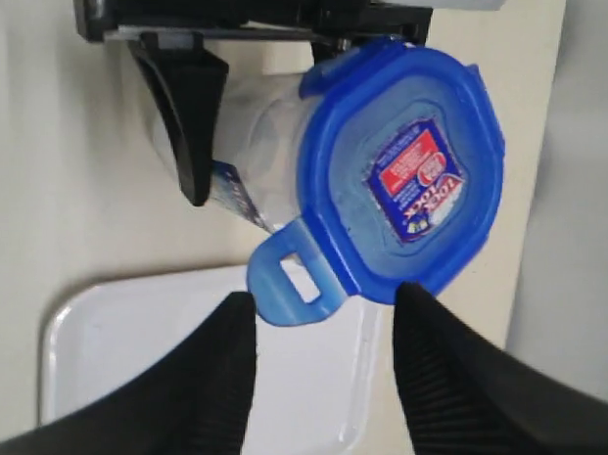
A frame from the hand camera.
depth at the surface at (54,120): 26 cm.
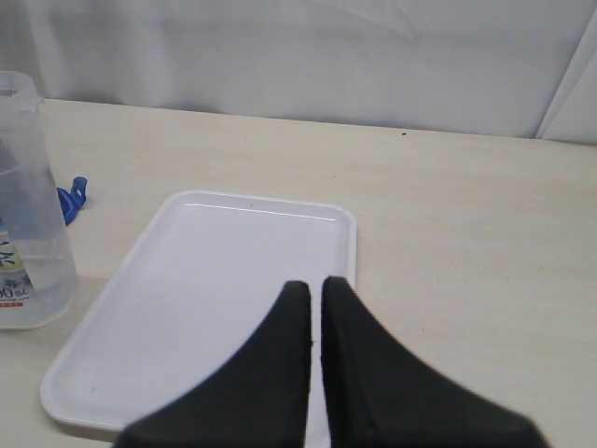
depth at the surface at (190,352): 35 cm.
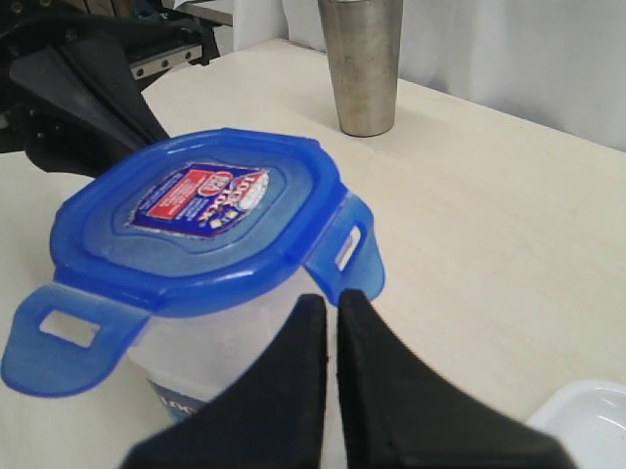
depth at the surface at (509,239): 39 cm.
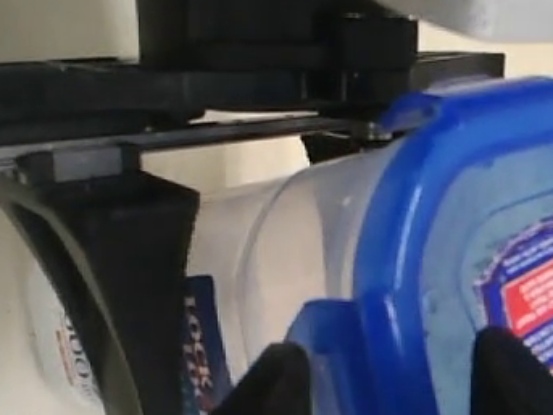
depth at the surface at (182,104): 13 cm.
